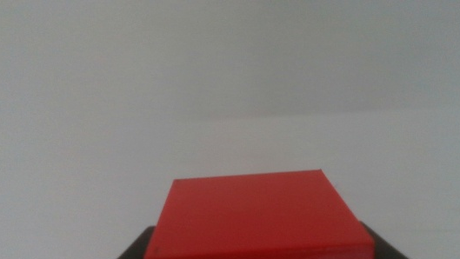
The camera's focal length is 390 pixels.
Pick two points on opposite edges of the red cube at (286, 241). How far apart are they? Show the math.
True span ≈ 5.6 cm
Opposite edges: (150, 241), (372, 241)
Span in the image = 372 - 150 = 222 px
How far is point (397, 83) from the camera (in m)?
0.189
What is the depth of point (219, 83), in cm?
18.4
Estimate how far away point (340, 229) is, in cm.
9.8
